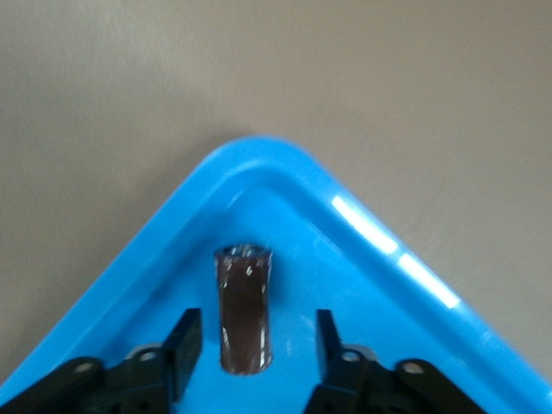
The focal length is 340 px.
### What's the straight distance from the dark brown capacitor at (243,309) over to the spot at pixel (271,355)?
0.035 meters

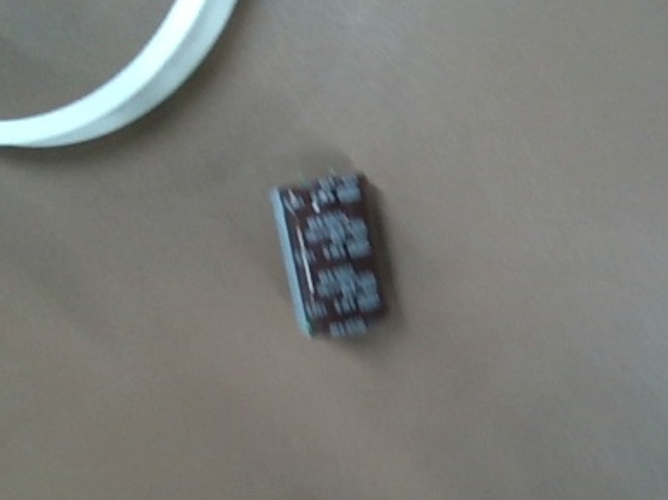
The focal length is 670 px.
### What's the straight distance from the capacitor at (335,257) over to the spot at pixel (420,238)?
0.034 meters

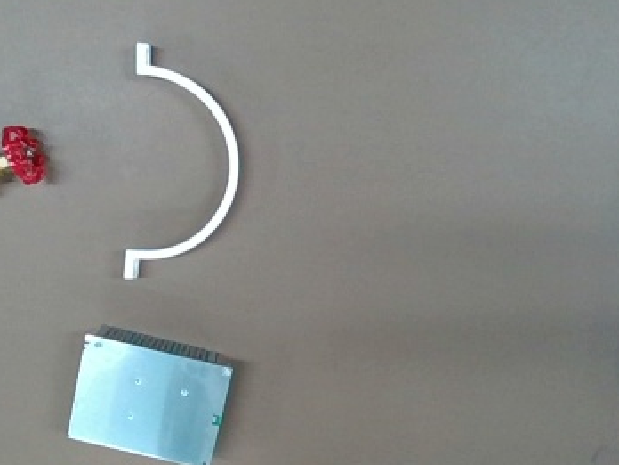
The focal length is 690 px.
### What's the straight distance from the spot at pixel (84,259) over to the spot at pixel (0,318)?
0.097 meters

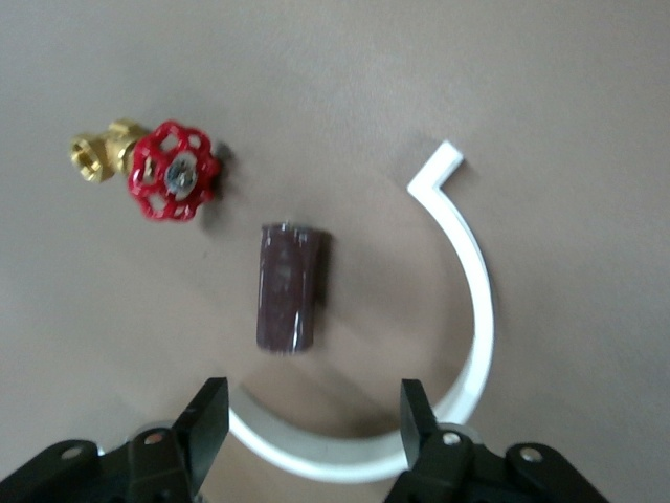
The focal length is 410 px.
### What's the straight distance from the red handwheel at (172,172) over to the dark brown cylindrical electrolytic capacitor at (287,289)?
0.077 meters

